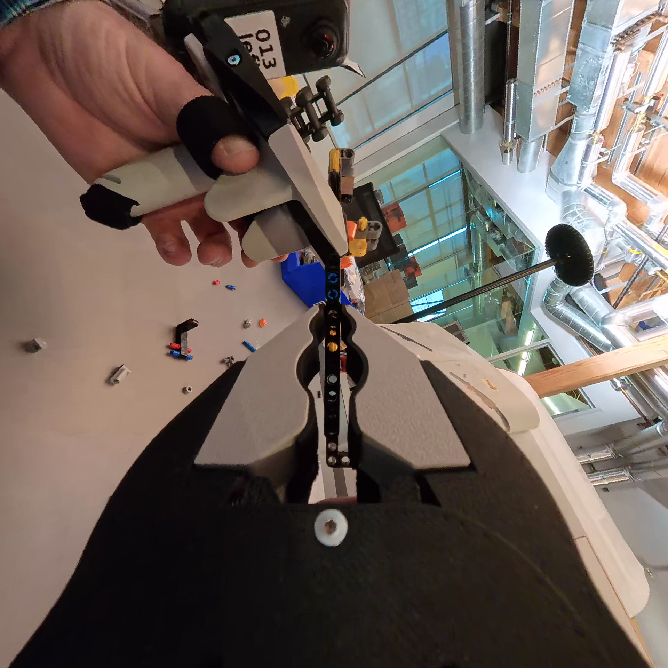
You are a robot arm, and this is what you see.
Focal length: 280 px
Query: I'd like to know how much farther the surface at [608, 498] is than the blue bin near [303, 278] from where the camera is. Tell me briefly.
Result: 266.8 centimetres behind.
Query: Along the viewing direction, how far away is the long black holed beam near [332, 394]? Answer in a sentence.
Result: Its depth is about 13.7 centimetres.
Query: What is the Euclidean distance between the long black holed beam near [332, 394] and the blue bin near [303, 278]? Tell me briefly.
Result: About 51.8 centimetres, straight-line.
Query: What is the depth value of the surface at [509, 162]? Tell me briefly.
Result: Looks like 367.6 centimetres.
